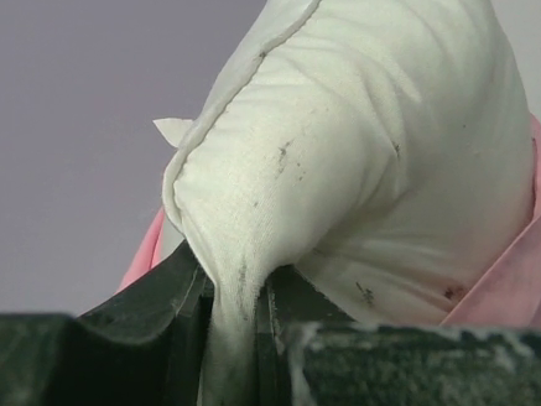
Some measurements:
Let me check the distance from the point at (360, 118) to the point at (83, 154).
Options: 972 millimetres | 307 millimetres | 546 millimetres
546 millimetres
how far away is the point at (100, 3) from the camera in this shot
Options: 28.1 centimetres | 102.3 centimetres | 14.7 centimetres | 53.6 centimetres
53.6 centimetres
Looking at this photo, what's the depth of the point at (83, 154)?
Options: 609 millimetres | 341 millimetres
609 millimetres
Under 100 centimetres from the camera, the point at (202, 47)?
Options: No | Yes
Yes
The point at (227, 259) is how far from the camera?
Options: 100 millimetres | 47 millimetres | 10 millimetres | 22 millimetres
100 millimetres
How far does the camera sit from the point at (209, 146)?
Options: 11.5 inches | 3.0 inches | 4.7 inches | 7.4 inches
4.7 inches
